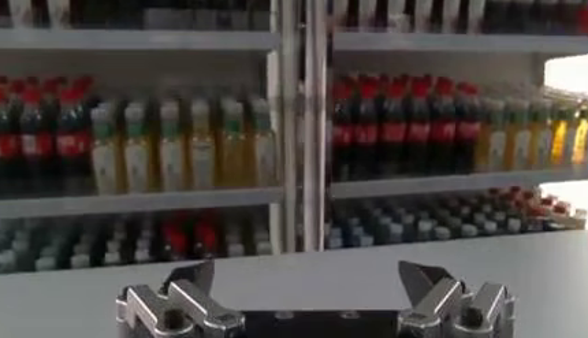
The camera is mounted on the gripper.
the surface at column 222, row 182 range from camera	1.075m
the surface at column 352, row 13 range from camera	1.099m
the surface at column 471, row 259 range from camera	0.547m
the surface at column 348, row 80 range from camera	1.267m
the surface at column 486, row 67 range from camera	1.550m
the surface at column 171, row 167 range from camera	1.027m
